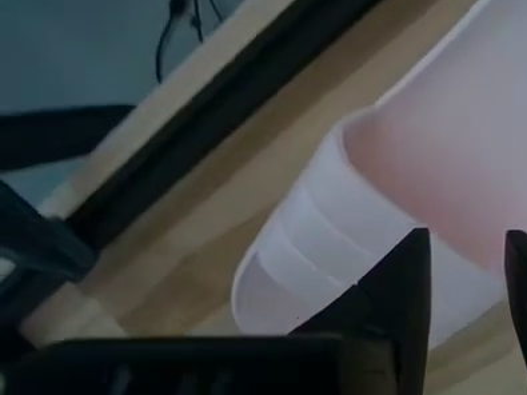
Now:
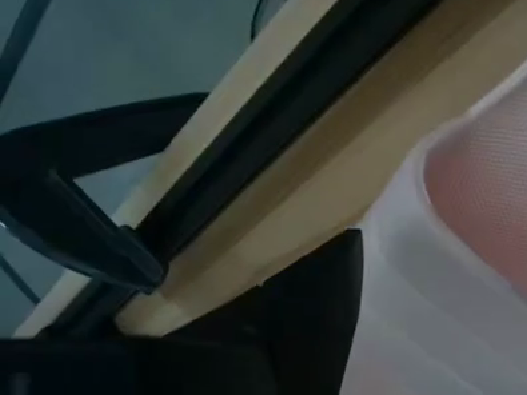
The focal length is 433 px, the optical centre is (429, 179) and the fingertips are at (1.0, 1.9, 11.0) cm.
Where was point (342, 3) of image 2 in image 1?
[281, 18]
